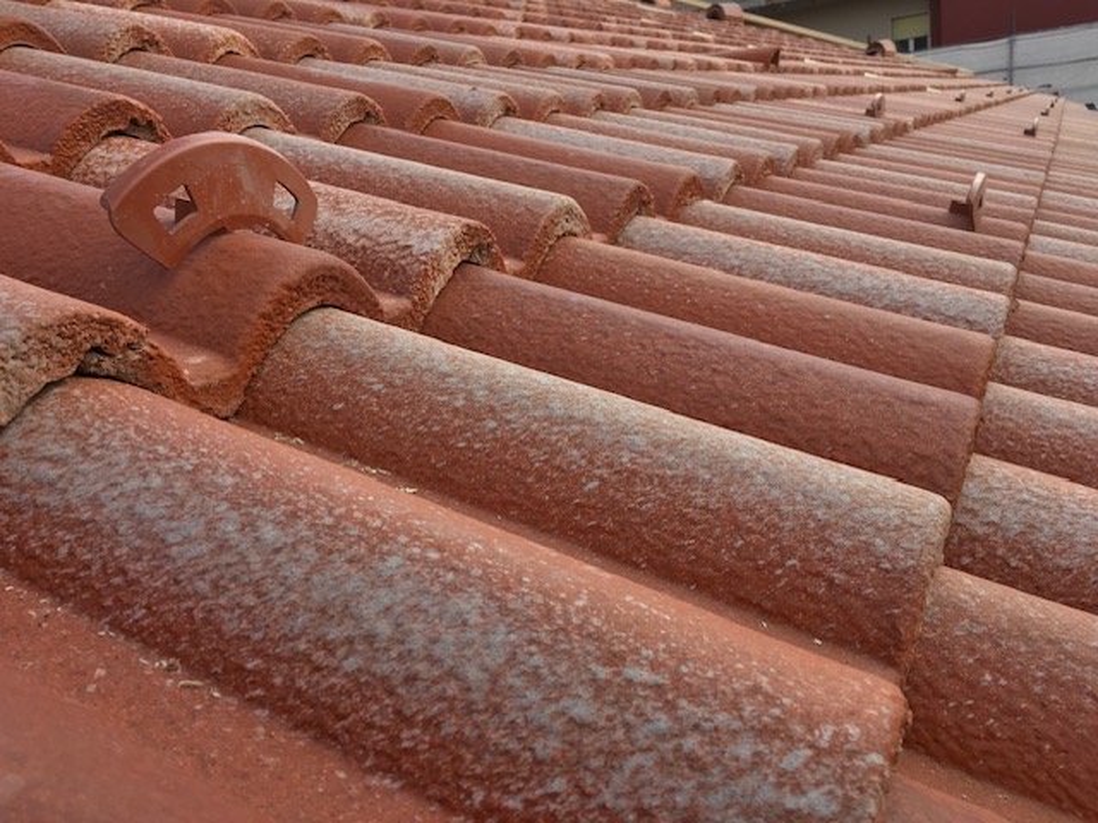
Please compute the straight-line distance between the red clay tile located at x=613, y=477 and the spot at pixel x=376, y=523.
13.4 centimeters.

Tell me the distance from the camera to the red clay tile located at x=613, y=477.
74.9 centimeters.

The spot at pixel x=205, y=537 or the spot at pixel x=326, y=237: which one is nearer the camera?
The spot at pixel x=205, y=537.

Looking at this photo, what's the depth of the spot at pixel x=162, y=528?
64.7 centimeters.

